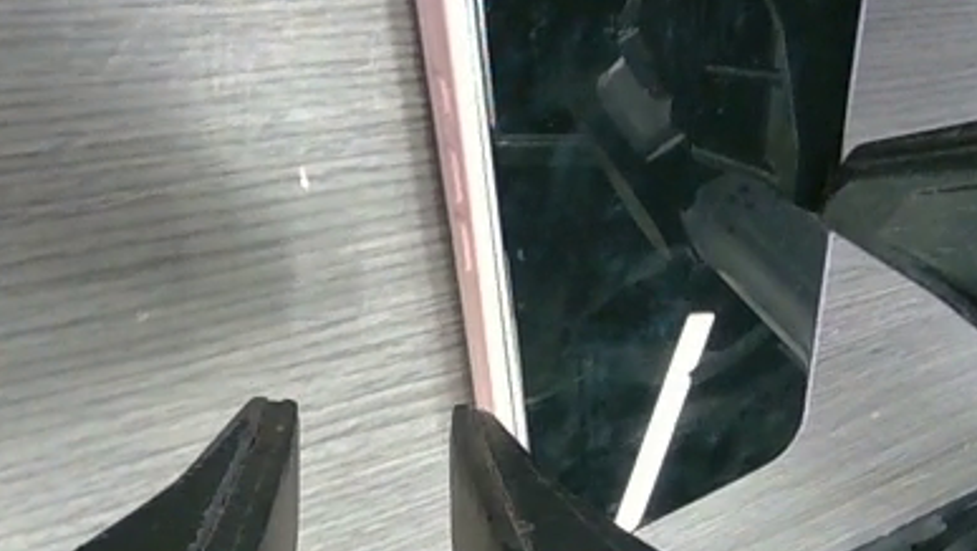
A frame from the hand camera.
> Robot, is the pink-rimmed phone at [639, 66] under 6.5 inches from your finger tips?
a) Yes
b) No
a)
